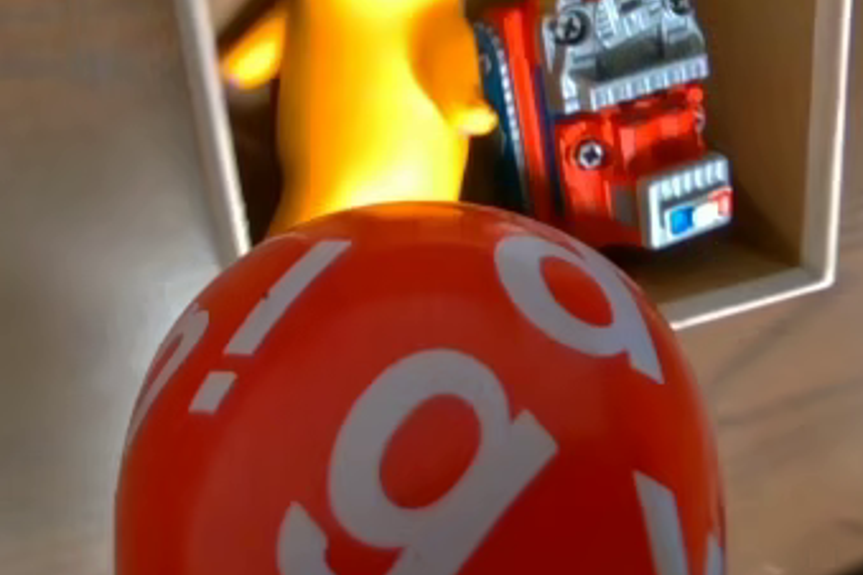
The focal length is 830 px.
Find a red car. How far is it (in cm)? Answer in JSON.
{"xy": [614, 176], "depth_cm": 27.0}
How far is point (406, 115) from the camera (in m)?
0.251
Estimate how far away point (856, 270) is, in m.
0.408
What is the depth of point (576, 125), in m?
0.269
